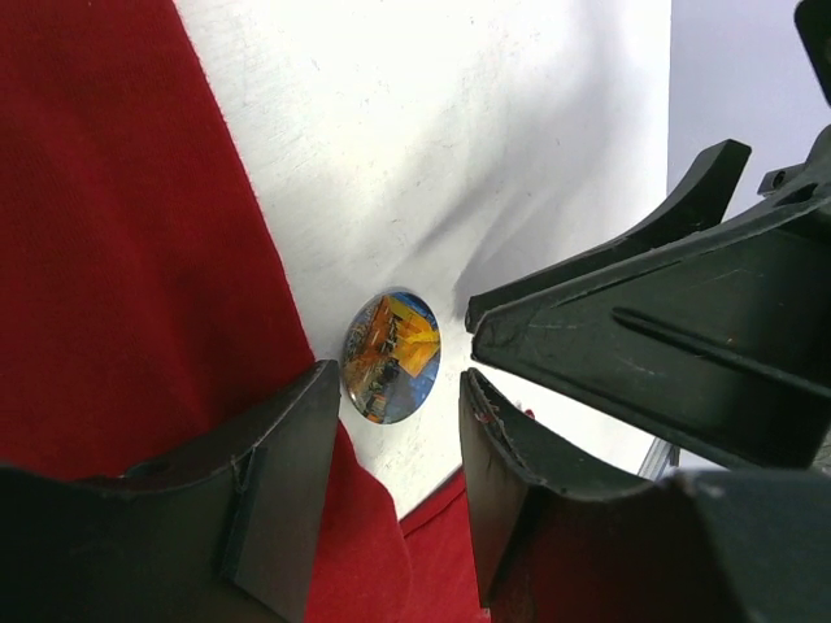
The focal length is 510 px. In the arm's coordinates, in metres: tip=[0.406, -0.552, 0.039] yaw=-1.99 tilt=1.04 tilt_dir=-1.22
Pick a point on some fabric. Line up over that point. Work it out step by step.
Fabric: pixel (151, 323)
Where the gripper would land: (368, 367)
Error right in the image: about -0.062 m
Error up in the image: about 0.026 m
Image right, in the arm's axes = (cos(yaw), sin(yaw)) = (cos(-1.99), sin(-1.99)) = (-0.407, -0.913)
Image up, in the arm's axes = (-sin(yaw), cos(yaw)) = (0.913, -0.407)
Move = error right * image right + error up * image up = -0.062 * (-0.407, -0.913) + 0.026 * (0.913, -0.407) = (0.049, 0.046) m
Target = tip + move = (0.406, -0.552) + (0.049, 0.046) = (0.455, -0.506) m
Distance to move = sqrt(0.049^2 + 0.046^2) = 0.067 m
Already lined up (within 0.02 m)? 0.067 >= 0.02, so no
